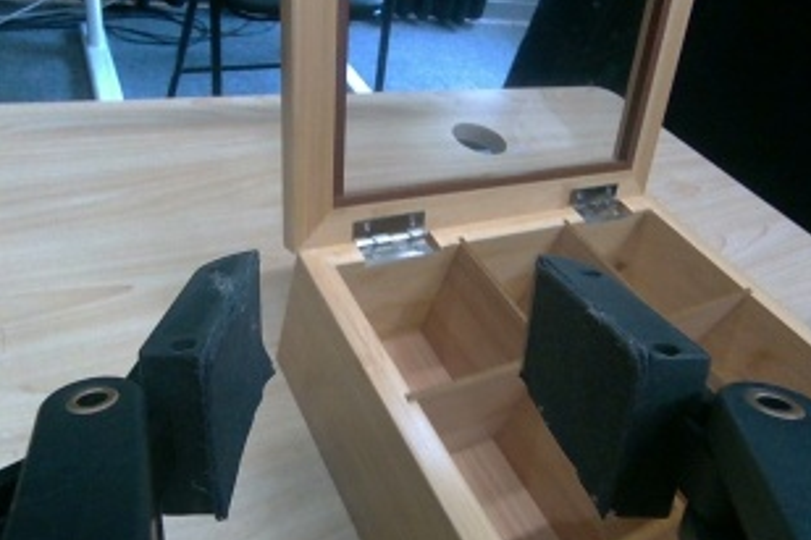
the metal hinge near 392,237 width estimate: 2 cm
